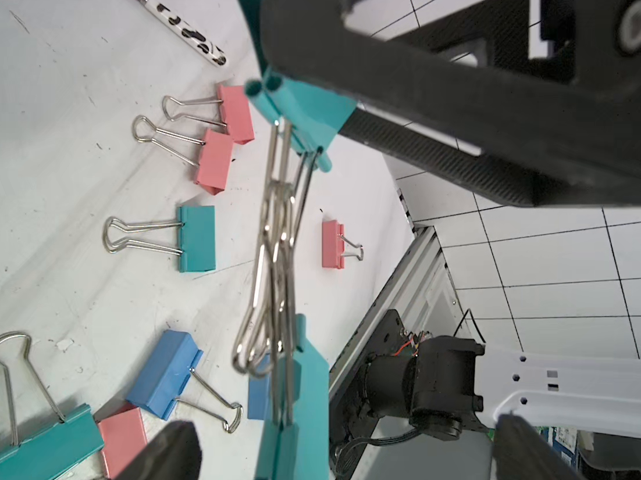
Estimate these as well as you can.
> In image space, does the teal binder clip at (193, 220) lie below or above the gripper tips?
The teal binder clip at (193, 220) appears above the gripper tips in the image.
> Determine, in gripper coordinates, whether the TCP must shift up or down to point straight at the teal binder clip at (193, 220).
You'd move down.
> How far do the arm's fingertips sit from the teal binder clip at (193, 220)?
249 mm in a straight line.
